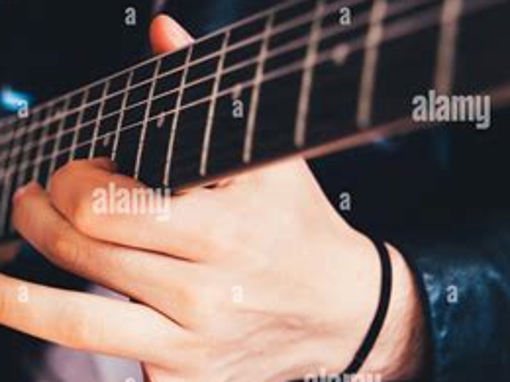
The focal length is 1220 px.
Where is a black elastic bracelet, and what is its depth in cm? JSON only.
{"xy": [379, 308], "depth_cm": 45.6}
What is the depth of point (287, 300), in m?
0.439
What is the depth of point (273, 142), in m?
0.382
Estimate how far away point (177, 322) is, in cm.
42.8
